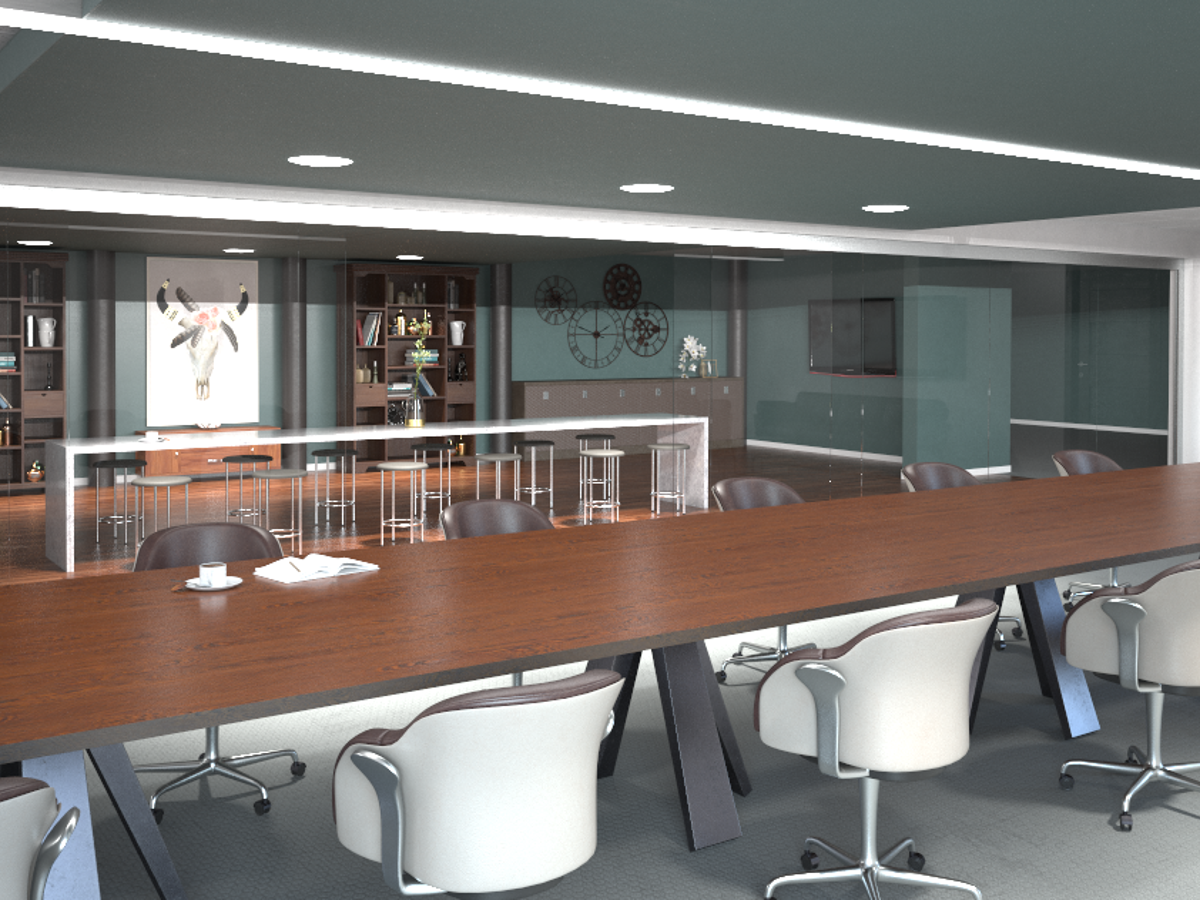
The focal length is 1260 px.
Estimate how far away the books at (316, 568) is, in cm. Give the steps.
Edges: (257, 577), (368, 562)
True span ≈ 30.6 cm
Span in pixels = sqrt((368 - 257)^2 + (577 - 562)^2) = 112 px
Depth = focal length * true span / span in pixels = 1260 * 30.6 / 112 = 344.2 cm
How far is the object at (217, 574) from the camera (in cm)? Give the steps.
Edges: (185, 582), (242, 580)
True span ≈ 14.5 cm
Span in pixels = sqrt((242 - 185)^2 + (582 - 580)^2) = 57 px
Depth = focal length * true span / span in pixels = 1260 * 14.5 / 57 = 320.5 cm
